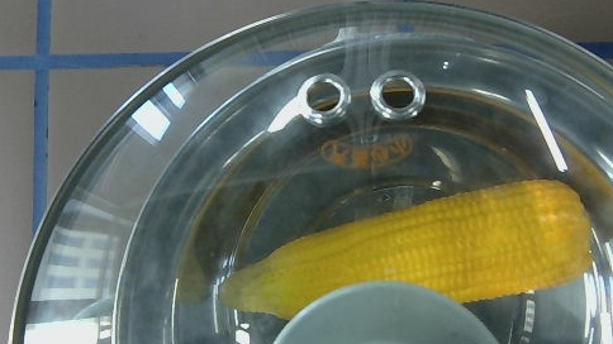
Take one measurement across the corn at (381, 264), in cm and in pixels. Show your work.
Physical span ≈ 16.8 cm
Opposite edges: (220, 298), (589, 222)
Span in pixels = √((589 − 220)² + (298 − 222)²) = 377 px
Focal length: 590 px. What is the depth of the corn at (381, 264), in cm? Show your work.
Depth = focal length × physical span ÷ span in pixels = 590 × 16.8 ÷ 377 = 26.3 cm
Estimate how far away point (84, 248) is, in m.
0.212
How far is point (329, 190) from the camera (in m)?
0.281
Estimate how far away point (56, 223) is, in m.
0.201
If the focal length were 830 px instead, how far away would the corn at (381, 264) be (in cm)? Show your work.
Depth = focal length × physical span ÷ span in pixels = 830 × 16.8 ÷ 377 = 37.0 cm
